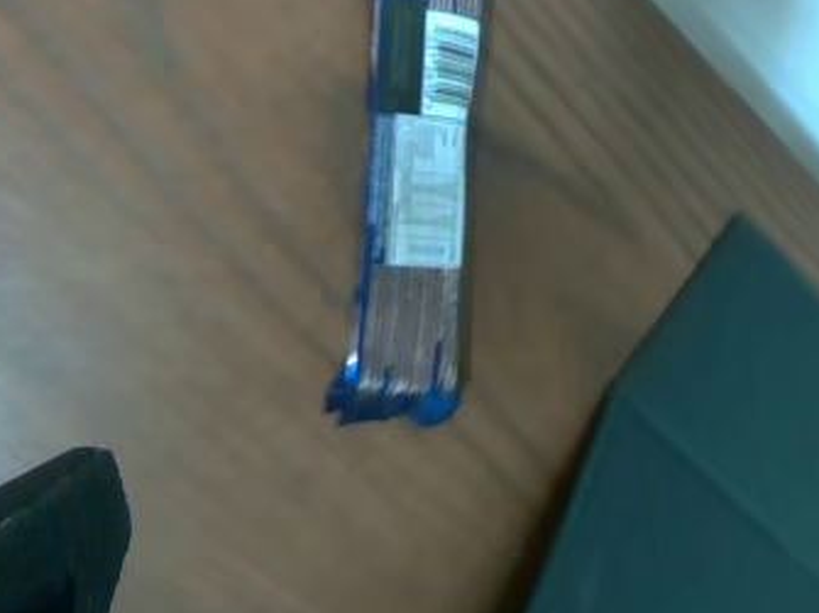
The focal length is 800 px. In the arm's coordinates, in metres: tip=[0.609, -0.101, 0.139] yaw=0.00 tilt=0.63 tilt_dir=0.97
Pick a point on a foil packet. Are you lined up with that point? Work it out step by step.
Foil packet: at (404, 372)
Where the gripper would land if it went straight down: (289, 355)
Gap right in the image ≈ 0.028 m
Gap up in the image ≈ -0.003 m
Image right, in the arm's axes = (cos(yaw), sin(yaw)) = (cos(0.00), sin(0.00)) = (1.000, 0.000)
Image up, in the arm's axes = (-sin(yaw), cos(yaw)) = (0.000, 1.000)
Move = gap right × image right + gap up × image up = 0.028 × (1.000, 0.000) + (-0.003) × (0.000, 1.000) = (0.028, -0.003) m
New position = tip + move = (0.609, -0.101) + (0.028, -0.003) = (0.637, -0.104) m
Length of the move = √(0.028² + (-0.003)²) = 0.028 m
Lined up (within 0.02 m)? 0.028 ≥ 0.02, so no
